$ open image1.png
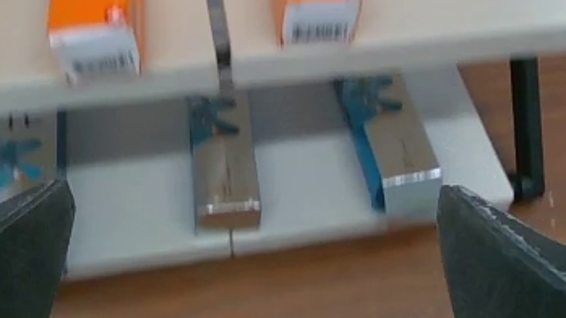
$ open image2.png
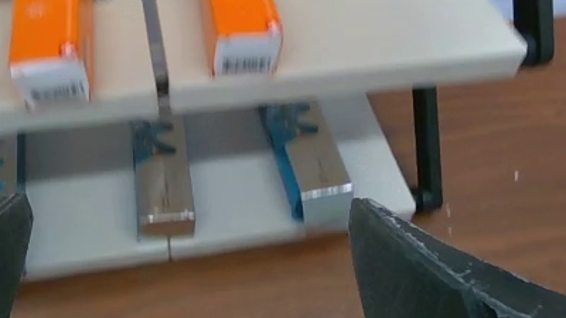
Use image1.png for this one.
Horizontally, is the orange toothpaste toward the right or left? left
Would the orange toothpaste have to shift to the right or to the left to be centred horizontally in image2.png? right
